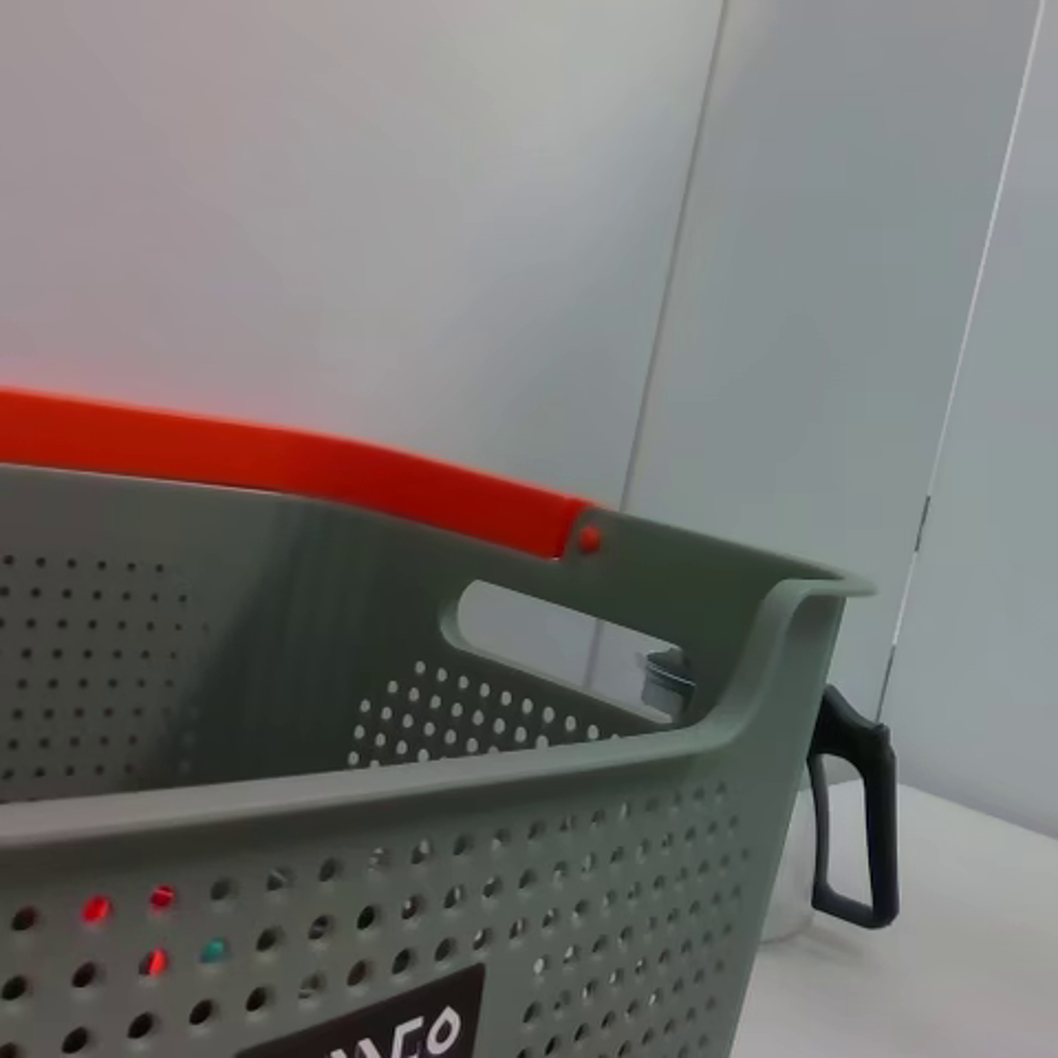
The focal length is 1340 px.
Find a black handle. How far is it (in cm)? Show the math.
Position in the image: (845, 732)
Edges: (848, 701), (859, 925)
Size in the image = √((859 − 848)² + (925 − 701)²) = 224 px
True size ≈ 10.3 cm
Distance = focal length × true size ÷ size in the image = 1340 × 10.3 ÷ 224 = 61.6 cm
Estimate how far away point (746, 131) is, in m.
0.69
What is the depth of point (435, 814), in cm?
24.2
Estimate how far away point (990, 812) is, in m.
0.97
